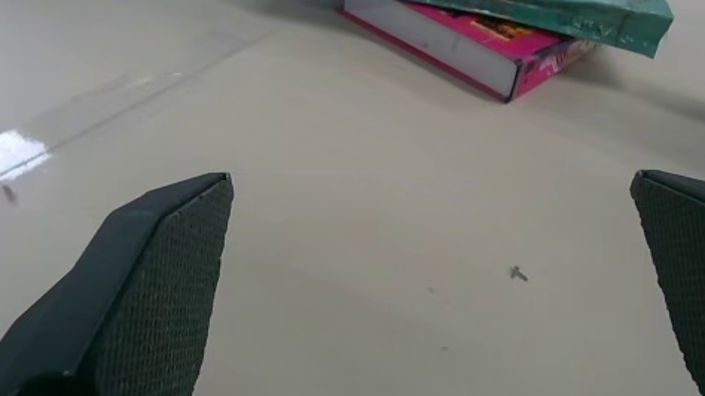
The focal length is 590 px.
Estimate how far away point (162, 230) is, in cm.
7.3
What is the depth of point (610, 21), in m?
0.352
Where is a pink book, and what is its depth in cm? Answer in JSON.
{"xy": [506, 58], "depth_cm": 32.9}
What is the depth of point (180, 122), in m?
0.281
